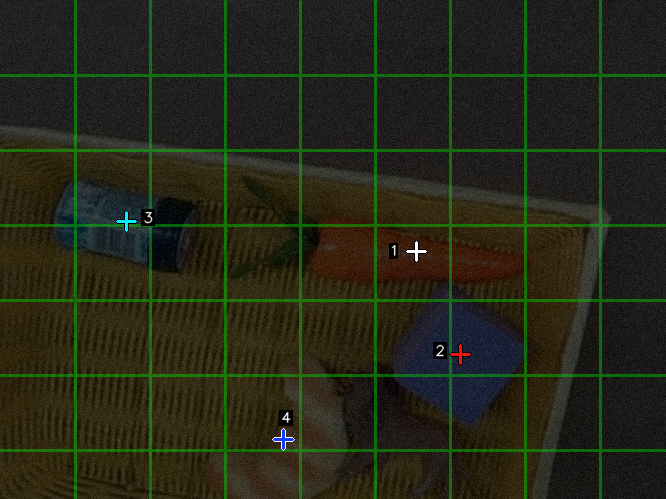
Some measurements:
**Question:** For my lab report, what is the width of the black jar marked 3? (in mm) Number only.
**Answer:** 42

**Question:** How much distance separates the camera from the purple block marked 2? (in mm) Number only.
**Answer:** 482

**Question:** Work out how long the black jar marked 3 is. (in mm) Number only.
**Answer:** 86

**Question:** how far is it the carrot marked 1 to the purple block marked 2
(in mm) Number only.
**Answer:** 73

